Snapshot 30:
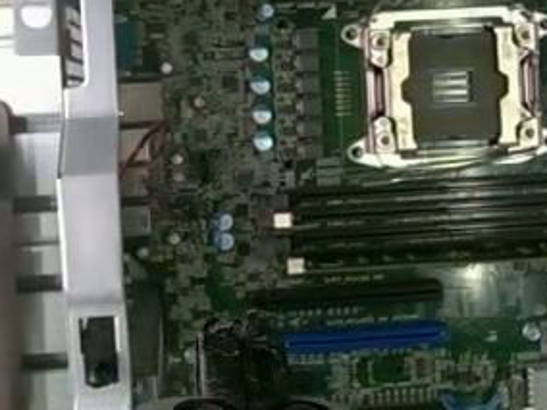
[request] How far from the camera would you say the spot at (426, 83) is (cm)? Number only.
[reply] 36.3
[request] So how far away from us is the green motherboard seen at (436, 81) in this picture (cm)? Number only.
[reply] 36.3
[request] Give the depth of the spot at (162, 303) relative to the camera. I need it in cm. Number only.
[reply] 36.5
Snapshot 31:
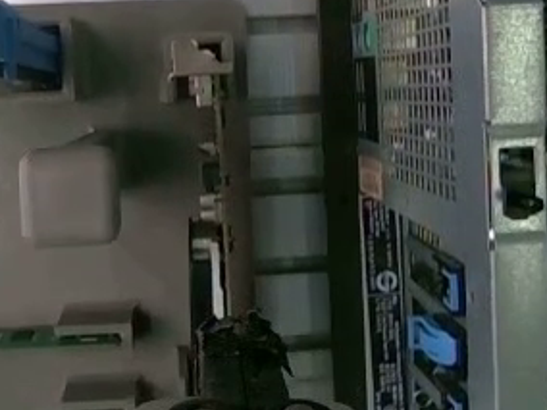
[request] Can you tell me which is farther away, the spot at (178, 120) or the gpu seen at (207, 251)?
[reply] spot at (178, 120)
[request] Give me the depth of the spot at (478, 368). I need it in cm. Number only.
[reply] 23.4
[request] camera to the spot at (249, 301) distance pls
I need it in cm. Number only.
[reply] 38.4
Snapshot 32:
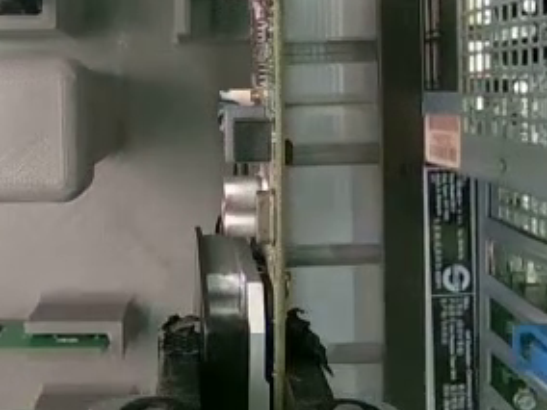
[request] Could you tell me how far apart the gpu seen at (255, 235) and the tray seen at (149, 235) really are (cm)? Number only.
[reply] 14.8
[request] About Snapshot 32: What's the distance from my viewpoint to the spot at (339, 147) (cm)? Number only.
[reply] 29.9
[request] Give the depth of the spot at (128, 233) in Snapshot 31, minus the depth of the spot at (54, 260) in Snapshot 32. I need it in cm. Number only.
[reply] 7.9
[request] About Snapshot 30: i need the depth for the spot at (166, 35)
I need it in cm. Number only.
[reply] 34.7
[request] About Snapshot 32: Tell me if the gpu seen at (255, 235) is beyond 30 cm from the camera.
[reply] No
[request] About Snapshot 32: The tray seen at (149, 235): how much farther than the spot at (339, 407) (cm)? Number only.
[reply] 17.9
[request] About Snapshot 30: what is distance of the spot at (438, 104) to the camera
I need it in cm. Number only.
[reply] 36.5
